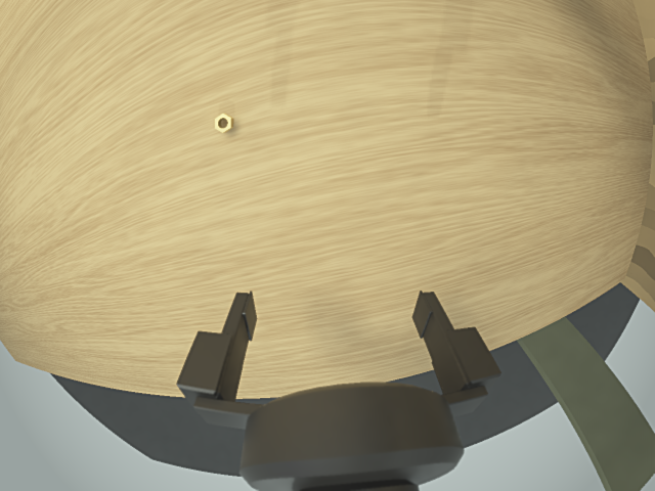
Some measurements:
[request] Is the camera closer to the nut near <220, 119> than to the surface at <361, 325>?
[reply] yes
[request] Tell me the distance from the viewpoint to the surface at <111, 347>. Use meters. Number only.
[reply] 0.282
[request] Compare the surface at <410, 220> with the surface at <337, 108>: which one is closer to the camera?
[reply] surface at <337, 108>
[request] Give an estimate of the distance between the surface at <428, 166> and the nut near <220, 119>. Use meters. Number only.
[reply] 0.166
